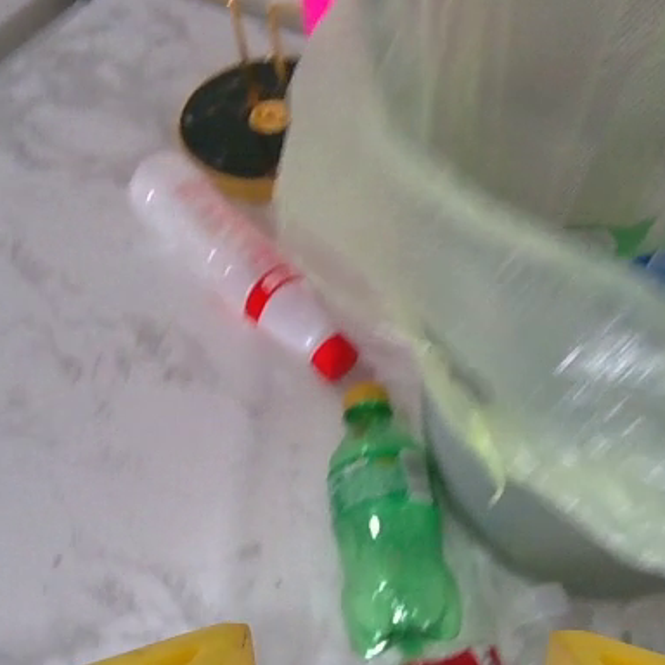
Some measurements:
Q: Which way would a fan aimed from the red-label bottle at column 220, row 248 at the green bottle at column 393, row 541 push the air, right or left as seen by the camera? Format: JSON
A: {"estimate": "right"}
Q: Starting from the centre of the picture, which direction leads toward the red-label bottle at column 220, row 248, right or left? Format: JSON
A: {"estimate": "left"}
